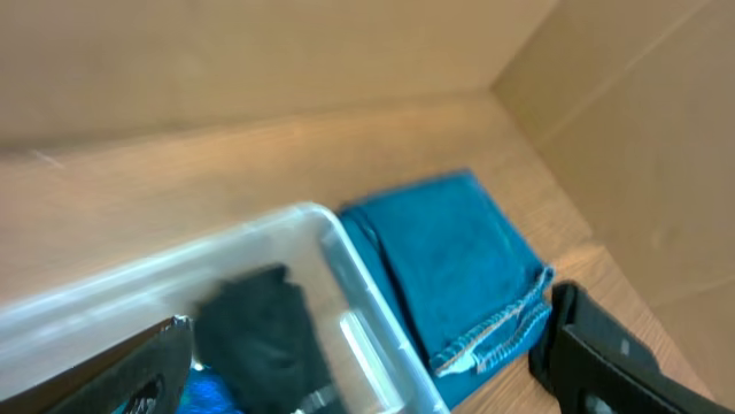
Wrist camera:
* **the container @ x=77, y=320 horizontal offset from tool tip:** left 7.1 in
* **fingertips to the black garment @ x=254, y=329 along approach axis:** 5.8 in
* **distance, fingertips to the blue garment @ x=461, y=275:** 15.7 in
* **forward end effector travel left to the container:** 4.1 in
